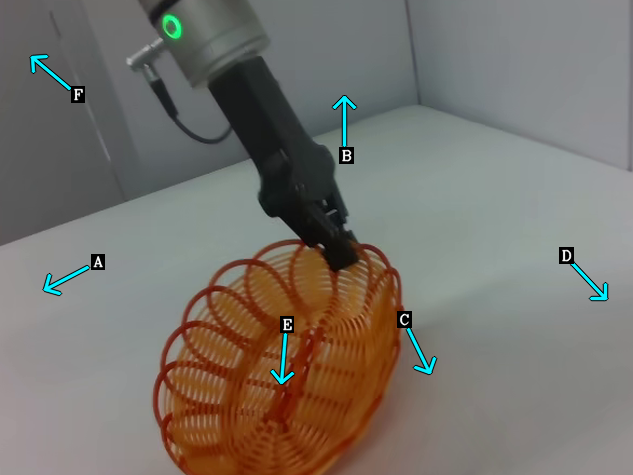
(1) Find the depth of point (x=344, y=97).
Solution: approximately 91.0cm
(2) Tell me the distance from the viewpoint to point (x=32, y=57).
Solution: approximately 104.0cm
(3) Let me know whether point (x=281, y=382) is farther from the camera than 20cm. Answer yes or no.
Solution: yes
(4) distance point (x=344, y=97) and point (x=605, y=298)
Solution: approximately 55.1cm
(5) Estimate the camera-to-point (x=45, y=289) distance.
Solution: approximately 65.3cm
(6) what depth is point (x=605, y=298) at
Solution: approximately 43.6cm
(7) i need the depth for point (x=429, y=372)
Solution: approximately 41.0cm
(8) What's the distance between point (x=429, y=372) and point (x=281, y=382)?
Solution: approximately 9.4cm
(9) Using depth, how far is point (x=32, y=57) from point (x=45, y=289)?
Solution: approximately 54.1cm
